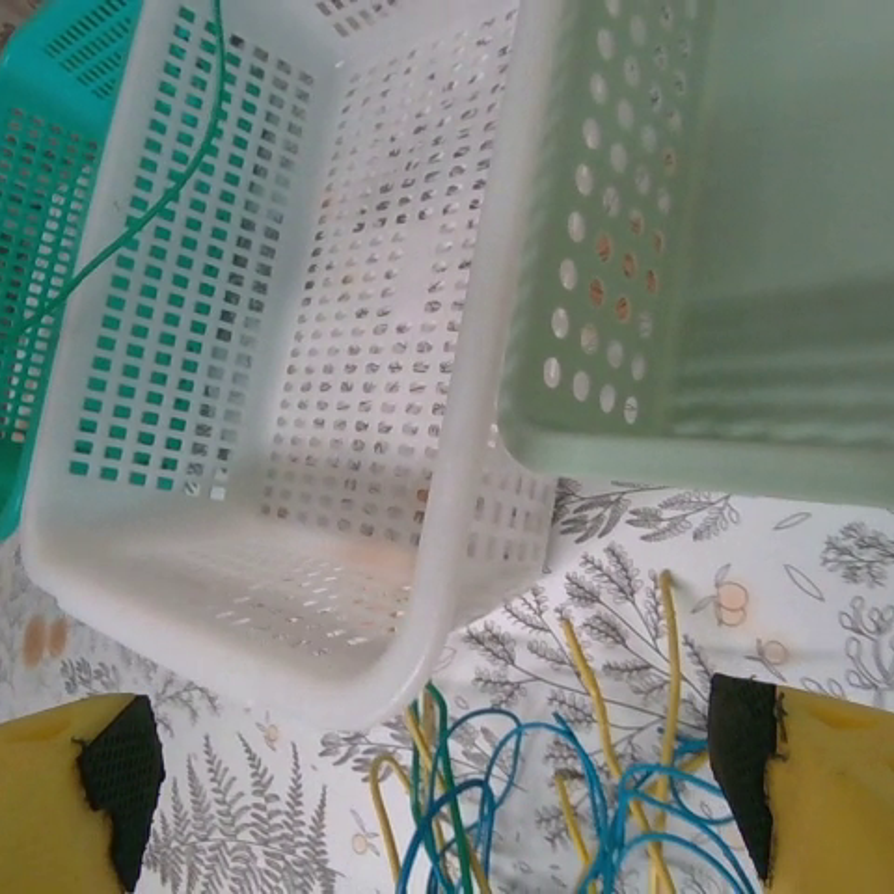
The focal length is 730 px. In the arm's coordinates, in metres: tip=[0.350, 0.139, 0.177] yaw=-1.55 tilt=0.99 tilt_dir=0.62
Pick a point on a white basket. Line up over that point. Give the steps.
White basket: pixel (257, 503)
Going straight down, the gripper lands at: (801, 697)
Error right in the picture ≈ -0.253 m
Error up in the picture ≈ 0.101 m
Picture right, in the arm's axes = (cos(yaw), sin(yaw)) = (cos(-1.55), sin(-1.55)) = (0.021, -1.000)
Picture up, in the arm's axes = (-sin(yaw), cos(yaw)) = (1.000, 0.021)
Move = error right * picture right + error up * picture up = -0.253 * (0.021, -1.000) + 0.101 * (1.000, 0.021) = (0.096, 0.255) m
Target = tip + move = (0.350, 0.139) + (0.096, 0.255) = (0.446, 0.394) m
Distance to move = sqrt(0.096^2 + 0.255^2) = 0.272 m
Already lined up (within 0.02 m)? 0.272 >= 0.02, so no
